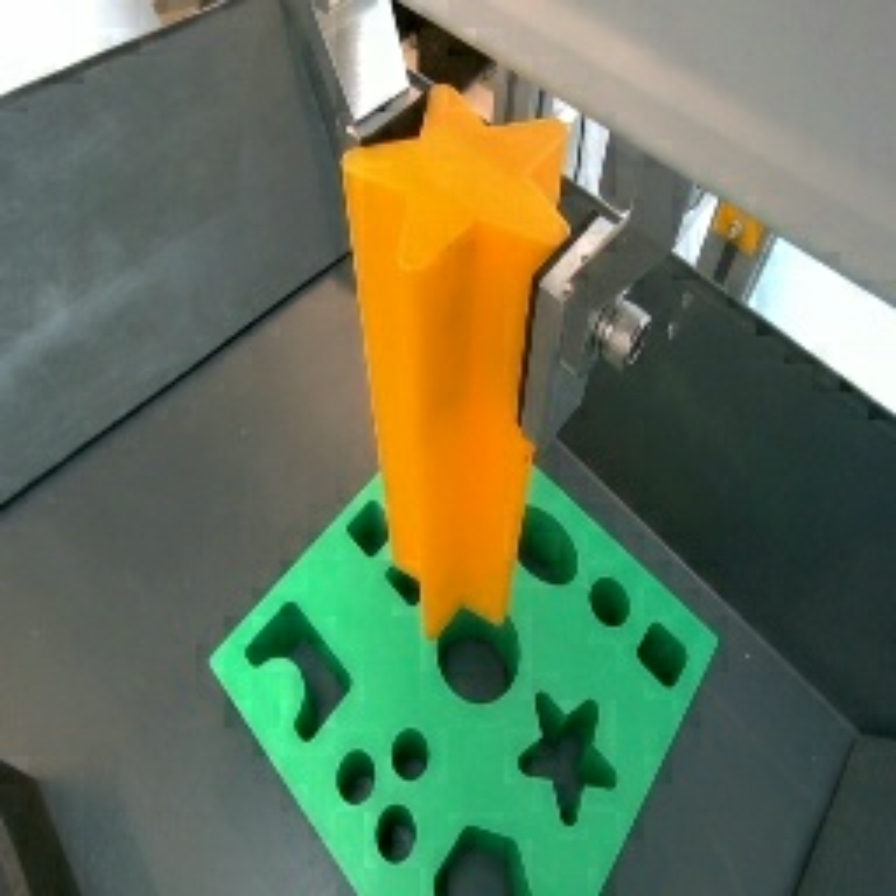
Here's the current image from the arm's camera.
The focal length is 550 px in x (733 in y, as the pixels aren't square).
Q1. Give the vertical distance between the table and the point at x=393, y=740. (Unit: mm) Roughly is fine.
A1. approx. 47 millimeters

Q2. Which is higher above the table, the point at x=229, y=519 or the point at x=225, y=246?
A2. the point at x=225, y=246

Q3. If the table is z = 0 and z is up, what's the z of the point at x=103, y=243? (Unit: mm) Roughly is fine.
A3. approx. 78 millimeters

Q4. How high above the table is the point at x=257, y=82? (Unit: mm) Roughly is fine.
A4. approx. 116 millimeters

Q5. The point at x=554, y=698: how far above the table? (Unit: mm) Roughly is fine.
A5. approx. 48 millimeters

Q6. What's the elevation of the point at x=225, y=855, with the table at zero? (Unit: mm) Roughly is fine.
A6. approx. 0 millimeters

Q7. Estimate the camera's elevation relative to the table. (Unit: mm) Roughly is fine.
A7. approx. 375 millimeters

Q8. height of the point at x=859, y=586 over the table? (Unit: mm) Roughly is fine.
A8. approx. 71 millimeters

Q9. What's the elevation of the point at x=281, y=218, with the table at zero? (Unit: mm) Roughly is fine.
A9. approx. 42 millimeters

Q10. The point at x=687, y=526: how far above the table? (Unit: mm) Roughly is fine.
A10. approx. 22 millimeters

